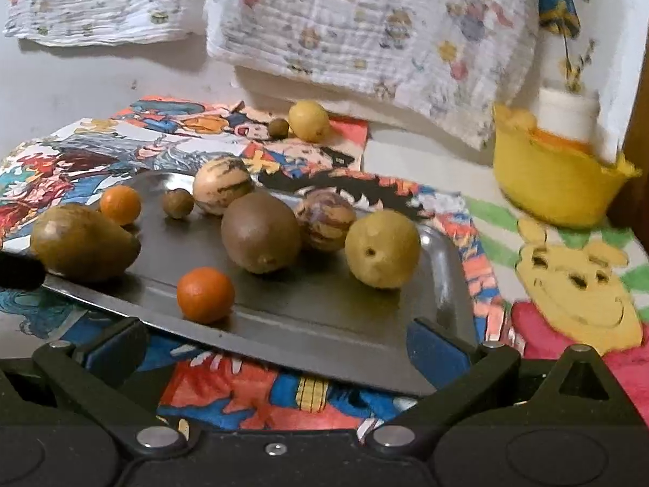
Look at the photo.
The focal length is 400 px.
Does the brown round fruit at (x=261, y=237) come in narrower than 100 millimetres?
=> yes
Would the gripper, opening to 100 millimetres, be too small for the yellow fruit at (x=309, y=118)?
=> no
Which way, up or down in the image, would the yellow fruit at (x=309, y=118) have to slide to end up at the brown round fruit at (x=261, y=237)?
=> down
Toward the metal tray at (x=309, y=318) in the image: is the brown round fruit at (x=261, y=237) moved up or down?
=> down
